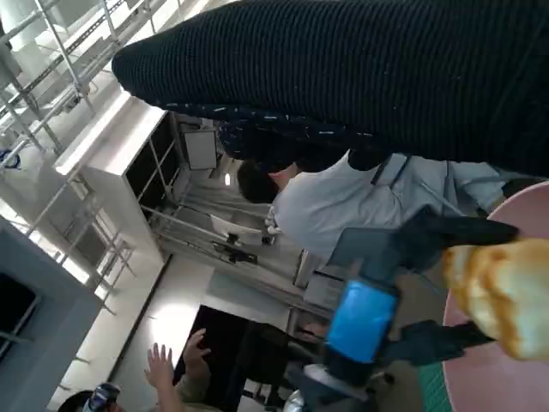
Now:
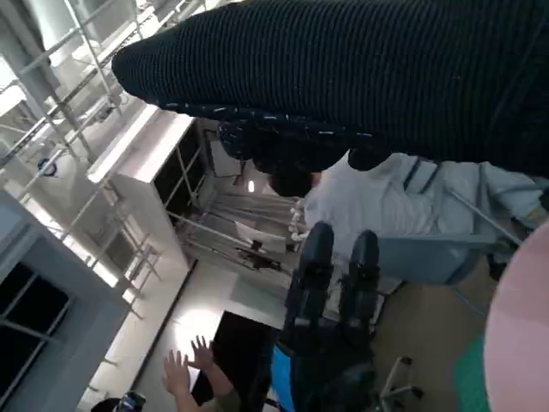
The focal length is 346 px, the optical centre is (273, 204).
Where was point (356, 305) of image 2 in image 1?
moved
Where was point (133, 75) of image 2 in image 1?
on the gripper
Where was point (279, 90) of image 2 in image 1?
on the gripper
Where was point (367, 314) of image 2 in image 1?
moved
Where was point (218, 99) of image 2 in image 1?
on the gripper
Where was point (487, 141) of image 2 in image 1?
on the gripper
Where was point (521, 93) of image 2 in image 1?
on the gripper
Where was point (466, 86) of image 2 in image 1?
on the gripper
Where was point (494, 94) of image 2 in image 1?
on the gripper
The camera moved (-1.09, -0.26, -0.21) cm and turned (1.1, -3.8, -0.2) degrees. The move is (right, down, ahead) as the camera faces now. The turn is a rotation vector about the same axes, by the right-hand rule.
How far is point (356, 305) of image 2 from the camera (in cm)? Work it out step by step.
In image 1: it moved, so can't triangulate
Depth by eye ≈ 23.8 cm
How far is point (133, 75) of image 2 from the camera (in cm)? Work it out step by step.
In image 1: it moves with the camera, so can't triangulate
Depth by eye ≈ 8.2 cm
